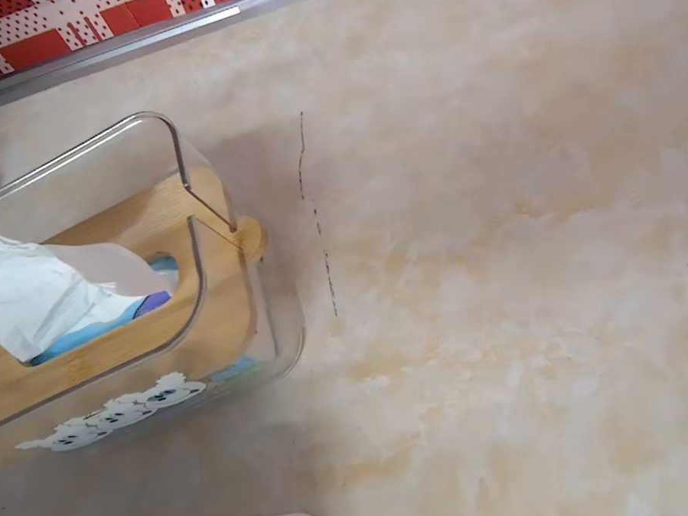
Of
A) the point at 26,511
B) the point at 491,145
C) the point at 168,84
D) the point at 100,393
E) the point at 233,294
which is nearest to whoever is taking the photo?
the point at 100,393

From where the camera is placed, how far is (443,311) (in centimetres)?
29.5

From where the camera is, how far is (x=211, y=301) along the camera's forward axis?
0.889 feet

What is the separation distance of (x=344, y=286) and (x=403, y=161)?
0.086m

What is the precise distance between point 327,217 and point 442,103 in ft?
0.343

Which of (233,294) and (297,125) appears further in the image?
(297,125)

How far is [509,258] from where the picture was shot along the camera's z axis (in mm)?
291

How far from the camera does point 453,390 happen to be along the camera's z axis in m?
0.279

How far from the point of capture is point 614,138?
0.293 metres

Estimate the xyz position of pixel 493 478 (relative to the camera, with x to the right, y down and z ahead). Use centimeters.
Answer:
(7.9, 10.7, 25.7)

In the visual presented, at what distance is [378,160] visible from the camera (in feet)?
1.129

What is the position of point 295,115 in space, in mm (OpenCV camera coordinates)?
(-33, -96, 382)

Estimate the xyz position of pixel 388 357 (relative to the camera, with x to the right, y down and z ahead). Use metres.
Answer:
(0.027, 0.054, 0.298)

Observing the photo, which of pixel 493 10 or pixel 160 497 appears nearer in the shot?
pixel 160 497

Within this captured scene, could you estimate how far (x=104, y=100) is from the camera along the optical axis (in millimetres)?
461

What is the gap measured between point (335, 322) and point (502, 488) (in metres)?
0.129

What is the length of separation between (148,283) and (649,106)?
296 mm

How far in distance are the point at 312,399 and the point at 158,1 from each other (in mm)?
377

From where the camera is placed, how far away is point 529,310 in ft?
0.911

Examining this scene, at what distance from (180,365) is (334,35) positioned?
0.258 meters

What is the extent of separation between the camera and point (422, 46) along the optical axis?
1.194 feet

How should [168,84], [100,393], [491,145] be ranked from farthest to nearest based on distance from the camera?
[168,84] → [491,145] → [100,393]
